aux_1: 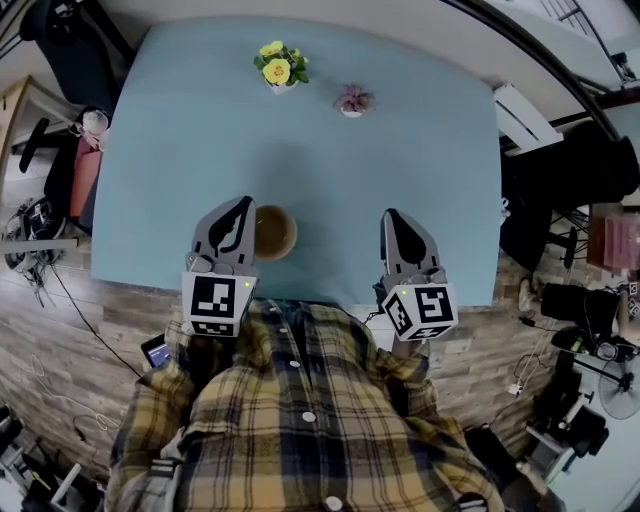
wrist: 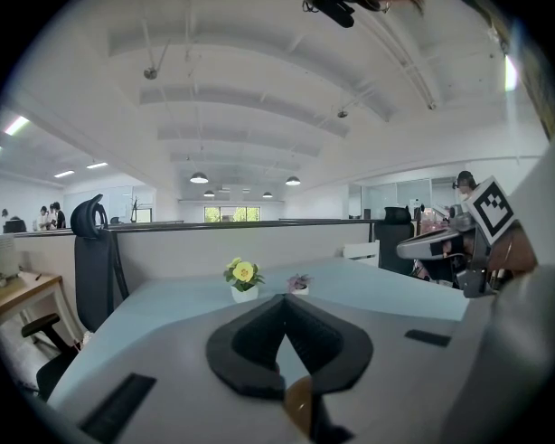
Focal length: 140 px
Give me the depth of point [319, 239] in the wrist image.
about 0.88 m

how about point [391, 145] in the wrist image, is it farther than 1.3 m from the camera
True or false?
true

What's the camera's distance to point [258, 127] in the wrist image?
about 3.31 m

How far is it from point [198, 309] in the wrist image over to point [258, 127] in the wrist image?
about 4.12 m

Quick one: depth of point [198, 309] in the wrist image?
about 0.36 m

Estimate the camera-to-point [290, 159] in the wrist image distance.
about 4.73 m

